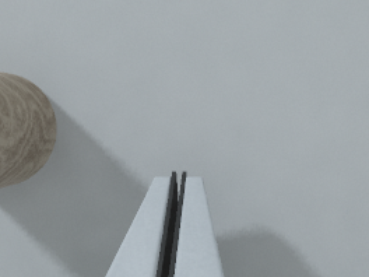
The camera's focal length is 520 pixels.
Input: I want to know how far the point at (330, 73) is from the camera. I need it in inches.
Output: 4.0 inches.
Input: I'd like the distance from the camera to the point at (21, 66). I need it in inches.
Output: 4.4 inches.
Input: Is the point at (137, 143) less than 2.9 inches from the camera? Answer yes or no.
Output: No.
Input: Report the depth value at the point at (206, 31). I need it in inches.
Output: 4.2 inches.
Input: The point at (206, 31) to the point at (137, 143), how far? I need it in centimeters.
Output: 2.7 centimeters.
